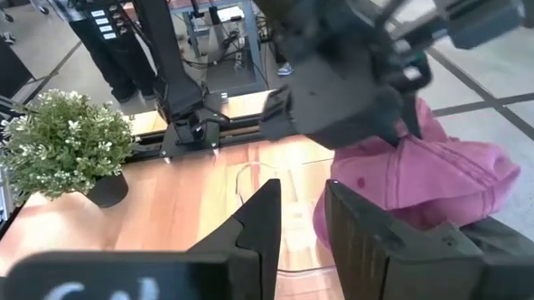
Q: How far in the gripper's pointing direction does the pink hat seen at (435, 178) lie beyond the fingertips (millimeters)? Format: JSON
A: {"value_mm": 128}
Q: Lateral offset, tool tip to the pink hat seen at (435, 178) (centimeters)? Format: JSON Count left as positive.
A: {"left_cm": -12.8}
